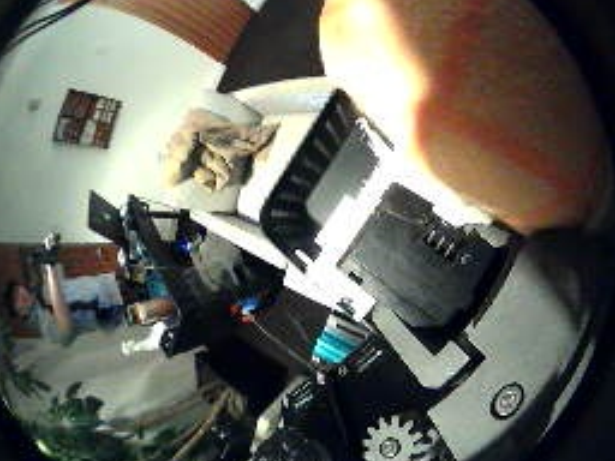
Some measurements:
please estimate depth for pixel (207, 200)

33.2 in

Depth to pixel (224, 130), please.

29.4 in

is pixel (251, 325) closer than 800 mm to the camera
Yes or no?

no

